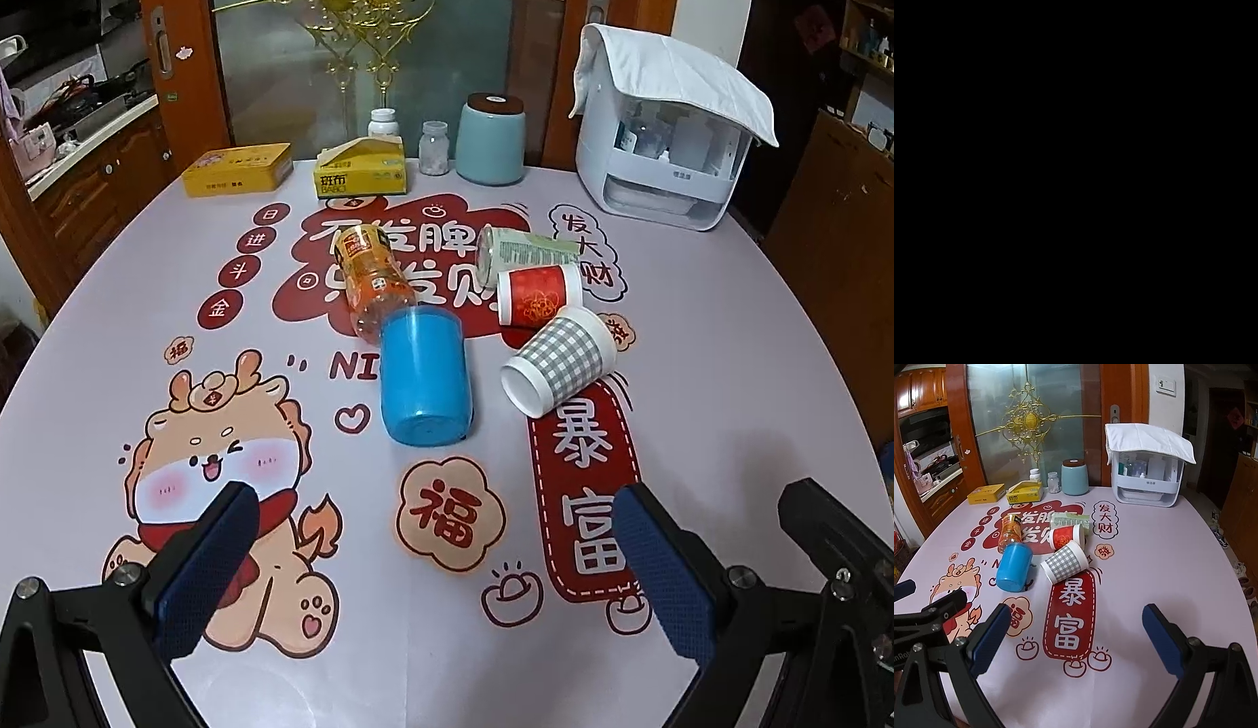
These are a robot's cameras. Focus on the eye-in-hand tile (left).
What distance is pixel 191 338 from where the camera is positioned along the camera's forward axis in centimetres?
38.4

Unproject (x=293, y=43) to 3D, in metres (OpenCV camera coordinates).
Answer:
(-0.259, -0.556, 0.526)

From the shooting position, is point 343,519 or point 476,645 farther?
point 343,519

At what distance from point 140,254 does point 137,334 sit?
0.190 metres

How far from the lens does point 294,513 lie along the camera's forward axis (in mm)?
284

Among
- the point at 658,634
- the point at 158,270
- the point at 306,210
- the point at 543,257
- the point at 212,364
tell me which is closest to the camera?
the point at 658,634

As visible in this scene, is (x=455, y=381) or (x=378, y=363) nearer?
(x=455, y=381)

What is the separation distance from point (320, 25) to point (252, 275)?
1.543 ft

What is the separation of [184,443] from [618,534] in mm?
345

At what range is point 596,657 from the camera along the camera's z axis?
226 mm

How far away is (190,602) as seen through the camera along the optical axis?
6.6cm

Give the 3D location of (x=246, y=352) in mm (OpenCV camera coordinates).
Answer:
(-198, -12, 378)

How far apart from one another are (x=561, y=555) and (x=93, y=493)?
404 mm

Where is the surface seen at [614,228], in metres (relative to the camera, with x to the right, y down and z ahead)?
(0.252, -0.202, 0.568)

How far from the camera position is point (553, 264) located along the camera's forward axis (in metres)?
0.420

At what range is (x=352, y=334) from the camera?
0.399 meters

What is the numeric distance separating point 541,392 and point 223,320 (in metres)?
0.332

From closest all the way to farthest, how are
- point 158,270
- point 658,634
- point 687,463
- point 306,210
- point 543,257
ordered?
point 658,634, point 687,463, point 543,257, point 158,270, point 306,210

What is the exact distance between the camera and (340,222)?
528 mm

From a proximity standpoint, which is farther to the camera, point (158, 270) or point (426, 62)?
point (426, 62)

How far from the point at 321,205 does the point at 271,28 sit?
0.371 metres

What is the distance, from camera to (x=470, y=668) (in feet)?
0.731

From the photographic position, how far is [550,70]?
0.573 metres
